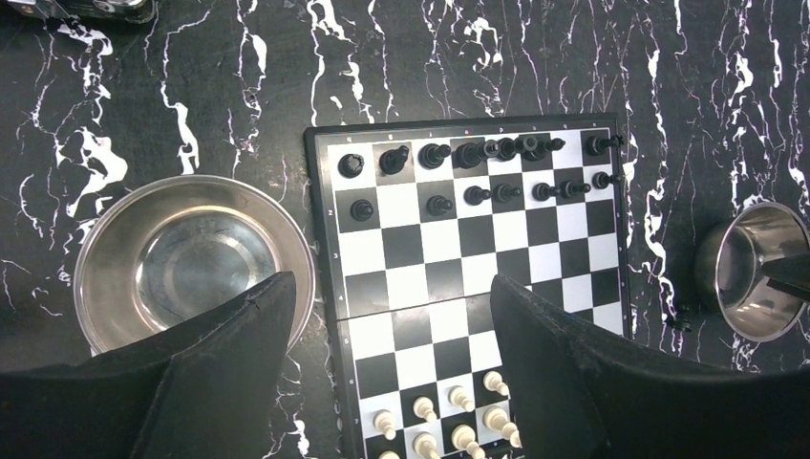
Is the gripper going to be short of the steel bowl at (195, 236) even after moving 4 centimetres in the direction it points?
Yes
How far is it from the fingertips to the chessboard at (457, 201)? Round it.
19 centimetres
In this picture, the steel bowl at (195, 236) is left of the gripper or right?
Left
